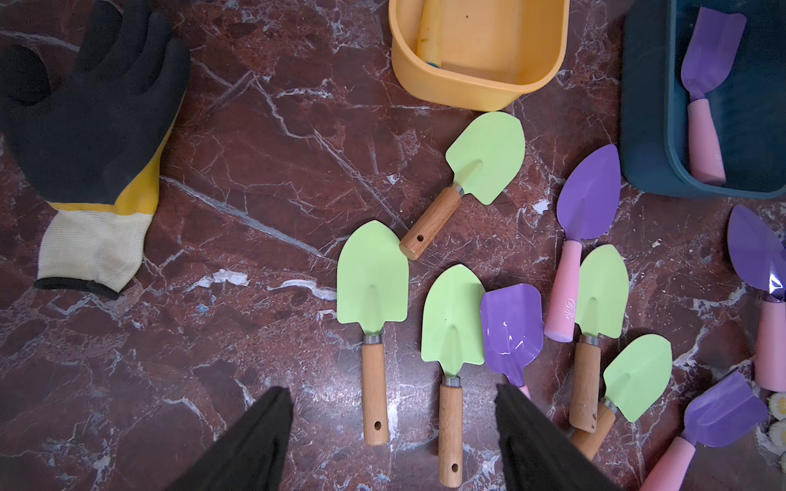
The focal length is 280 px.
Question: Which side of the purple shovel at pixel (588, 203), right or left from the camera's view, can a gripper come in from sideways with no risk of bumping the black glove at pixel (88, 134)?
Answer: right

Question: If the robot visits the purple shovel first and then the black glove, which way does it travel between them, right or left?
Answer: left

